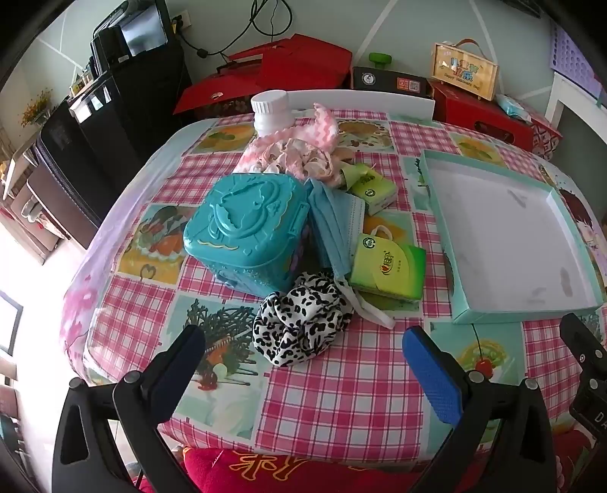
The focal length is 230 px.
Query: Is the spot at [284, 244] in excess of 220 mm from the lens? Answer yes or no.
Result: No.
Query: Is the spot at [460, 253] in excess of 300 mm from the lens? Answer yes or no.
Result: No.
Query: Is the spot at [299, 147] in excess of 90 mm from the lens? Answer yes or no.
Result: Yes.
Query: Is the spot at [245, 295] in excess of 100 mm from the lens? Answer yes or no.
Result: Yes.
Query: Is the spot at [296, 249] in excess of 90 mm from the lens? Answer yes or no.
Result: Yes.
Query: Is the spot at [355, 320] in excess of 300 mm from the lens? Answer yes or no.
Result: No.
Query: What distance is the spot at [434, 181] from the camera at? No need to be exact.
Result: 264 mm.
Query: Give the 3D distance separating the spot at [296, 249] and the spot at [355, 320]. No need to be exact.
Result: 77 mm.
